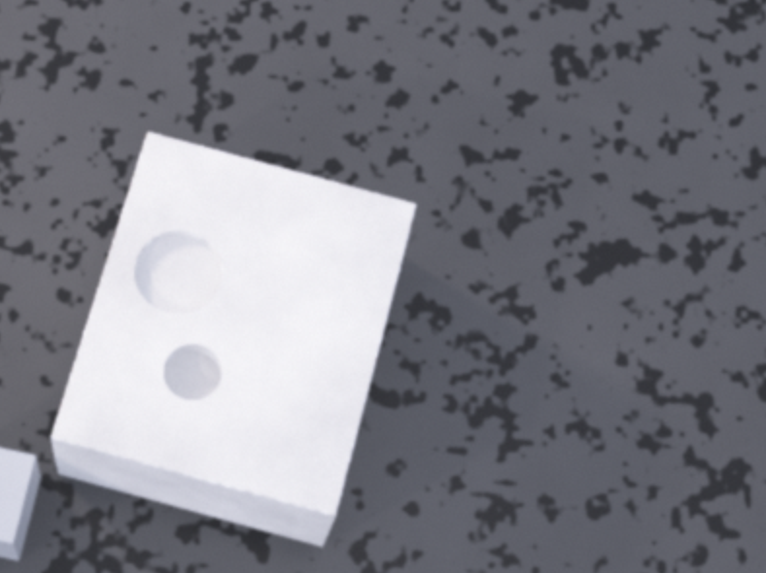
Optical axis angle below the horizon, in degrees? 70
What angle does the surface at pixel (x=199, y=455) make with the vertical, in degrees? 90
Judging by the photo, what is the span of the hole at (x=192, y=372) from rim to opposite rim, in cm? 2.2
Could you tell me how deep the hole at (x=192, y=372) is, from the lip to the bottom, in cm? 0.9
